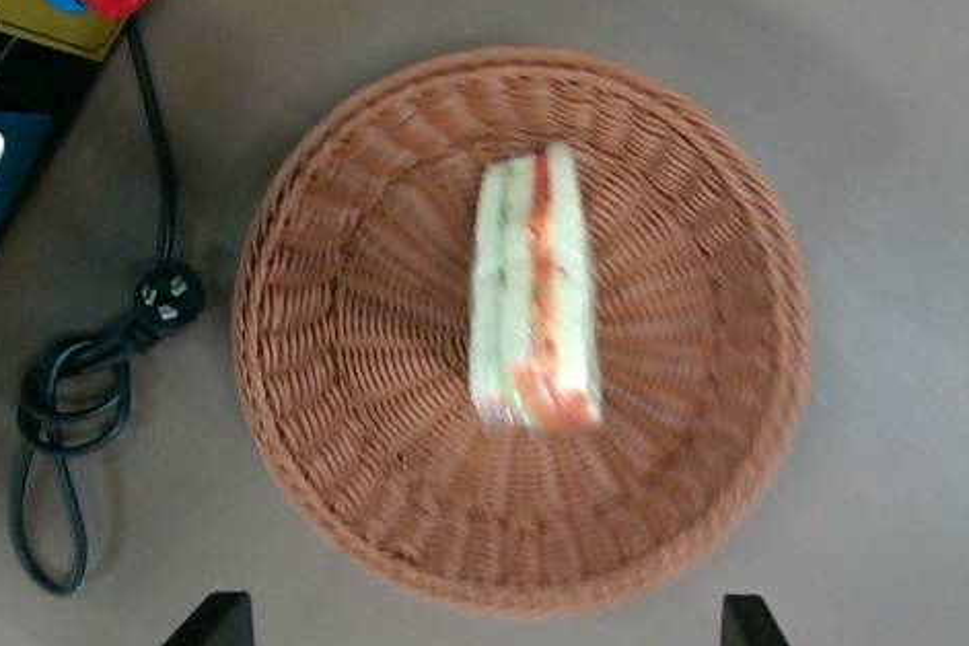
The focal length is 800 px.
(1) What two moves in the plane normal to the approach direction would put the TCP in line with the sandwich at 533,291? Give it in mm. A rough figure will do.
Solution: right by 5, then up by 46
(2) What is the forward (approach-axis) distance from the jaw tips to the sandwich at 533,291? Give it in mm. A rough figure will do. Just the number.
Solution: 197
